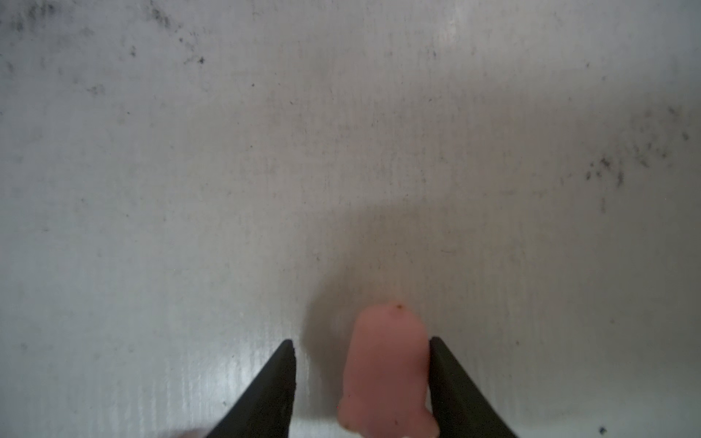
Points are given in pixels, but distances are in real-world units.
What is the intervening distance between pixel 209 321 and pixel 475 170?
135mm

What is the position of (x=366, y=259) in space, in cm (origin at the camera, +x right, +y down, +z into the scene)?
(0.5, 1.9, 11.1)

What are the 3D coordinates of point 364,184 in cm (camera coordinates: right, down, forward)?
(0.4, -1.3, 11.2)

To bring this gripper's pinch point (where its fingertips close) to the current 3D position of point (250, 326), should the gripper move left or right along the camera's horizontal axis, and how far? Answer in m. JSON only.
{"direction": "left", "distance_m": 0.047}

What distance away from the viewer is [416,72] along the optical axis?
0.12 meters

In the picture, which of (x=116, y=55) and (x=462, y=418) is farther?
(x=116, y=55)

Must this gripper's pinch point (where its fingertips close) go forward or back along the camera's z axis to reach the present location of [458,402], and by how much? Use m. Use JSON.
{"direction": "back", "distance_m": 0.028}

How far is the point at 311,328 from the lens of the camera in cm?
10.9

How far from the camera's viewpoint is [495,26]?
11.9cm

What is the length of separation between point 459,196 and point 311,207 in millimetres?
68

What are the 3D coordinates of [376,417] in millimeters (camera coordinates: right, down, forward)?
(7, 62, 80)

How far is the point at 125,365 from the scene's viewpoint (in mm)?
105

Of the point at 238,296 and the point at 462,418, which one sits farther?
the point at 238,296

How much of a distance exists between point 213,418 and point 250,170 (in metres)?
0.10

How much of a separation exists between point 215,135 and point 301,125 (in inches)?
1.58

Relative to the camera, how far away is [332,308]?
110 mm

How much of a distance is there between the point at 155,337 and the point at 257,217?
6.5 centimetres

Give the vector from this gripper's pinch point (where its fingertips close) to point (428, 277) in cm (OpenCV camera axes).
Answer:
(3.2, -2.4, 1.5)

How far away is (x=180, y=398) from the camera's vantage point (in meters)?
0.10

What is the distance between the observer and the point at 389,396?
0.266 ft

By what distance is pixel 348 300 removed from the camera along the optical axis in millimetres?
110

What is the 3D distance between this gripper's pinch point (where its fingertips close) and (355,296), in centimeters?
2.2

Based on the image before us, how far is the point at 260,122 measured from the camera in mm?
114

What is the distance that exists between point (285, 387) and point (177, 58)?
0.467 ft
